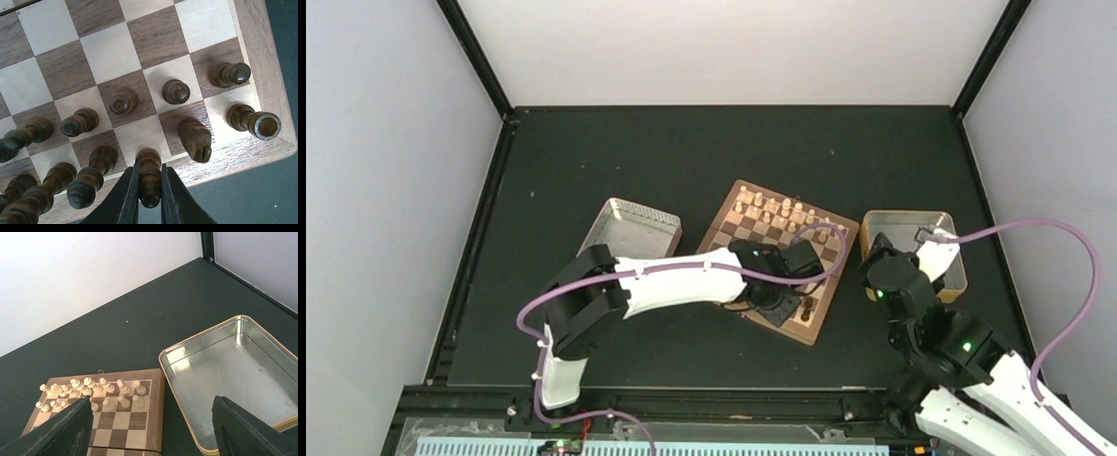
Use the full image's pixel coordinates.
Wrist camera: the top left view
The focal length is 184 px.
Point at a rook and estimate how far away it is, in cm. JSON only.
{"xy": [254, 122], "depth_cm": 8.8}
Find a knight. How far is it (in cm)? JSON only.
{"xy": [195, 139], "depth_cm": 8.5}
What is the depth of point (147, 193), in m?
0.082
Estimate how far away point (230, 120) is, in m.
0.113
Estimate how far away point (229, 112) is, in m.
0.114
